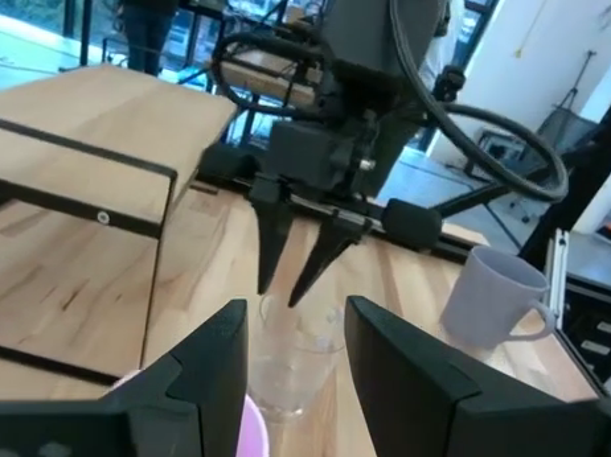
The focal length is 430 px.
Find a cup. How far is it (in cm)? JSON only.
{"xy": [503, 285], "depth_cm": 46.9}
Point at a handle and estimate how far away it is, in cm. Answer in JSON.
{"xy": [537, 305], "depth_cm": 46.9}
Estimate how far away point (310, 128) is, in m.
0.273
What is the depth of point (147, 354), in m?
0.367
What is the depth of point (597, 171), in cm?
61.9
